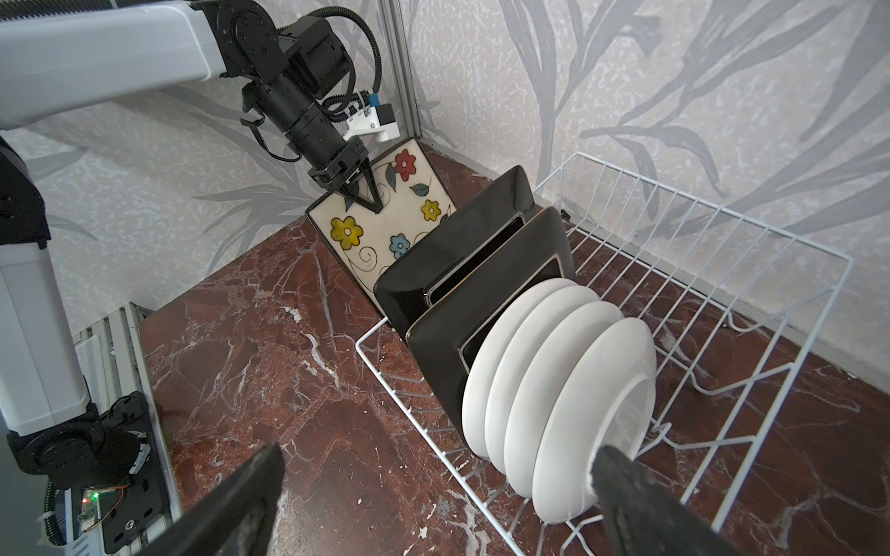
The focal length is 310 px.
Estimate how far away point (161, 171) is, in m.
0.557
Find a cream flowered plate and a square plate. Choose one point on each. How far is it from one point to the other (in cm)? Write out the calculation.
Cream flowered plate: at (369, 240), depth ≈ 49.5 cm
Square plate: at (446, 334), depth ≈ 26.4 cm
Offset in the image plane ≈ 15.2 cm
Depth offset = 49.5 − 26.4 = 23.1 cm
Straight-line distance = √(offset in the image plane² + depth offset²) = √(15.2² + 23.1²) = 27.7 cm
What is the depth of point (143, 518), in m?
0.394
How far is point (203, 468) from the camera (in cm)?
42.6
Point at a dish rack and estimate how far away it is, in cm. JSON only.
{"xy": [730, 286], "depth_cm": 46.3}
